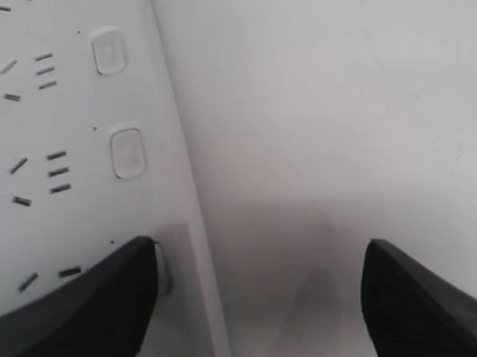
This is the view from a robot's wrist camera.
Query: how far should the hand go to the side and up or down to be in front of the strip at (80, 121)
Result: 0.06 meters to the left, 0.04 meters up
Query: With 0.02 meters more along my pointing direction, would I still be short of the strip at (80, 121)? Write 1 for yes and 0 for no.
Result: 1
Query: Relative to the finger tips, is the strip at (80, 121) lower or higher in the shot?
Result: higher
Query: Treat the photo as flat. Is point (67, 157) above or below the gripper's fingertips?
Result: above
